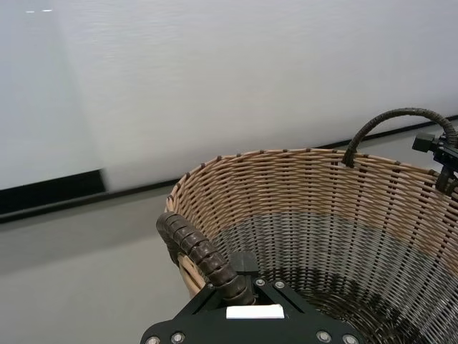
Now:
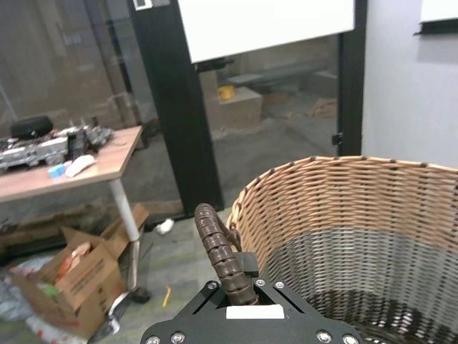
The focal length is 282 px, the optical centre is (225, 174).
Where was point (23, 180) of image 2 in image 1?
out of view
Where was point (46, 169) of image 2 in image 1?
out of view
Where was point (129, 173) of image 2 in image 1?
out of view
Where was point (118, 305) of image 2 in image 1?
out of view
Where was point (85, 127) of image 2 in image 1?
out of view
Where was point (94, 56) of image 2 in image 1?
out of view
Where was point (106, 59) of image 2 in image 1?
out of view
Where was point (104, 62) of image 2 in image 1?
out of view
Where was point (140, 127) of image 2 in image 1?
out of view
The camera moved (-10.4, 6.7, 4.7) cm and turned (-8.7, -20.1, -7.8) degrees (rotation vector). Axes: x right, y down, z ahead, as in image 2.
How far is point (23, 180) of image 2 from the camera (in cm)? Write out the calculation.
Same point in image 1: out of view, so can't triangulate
Estimated depth ≈ 115.7 cm
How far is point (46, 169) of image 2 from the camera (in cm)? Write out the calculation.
Same point in image 1: out of view, so can't triangulate
Estimated depth ≈ 122.9 cm
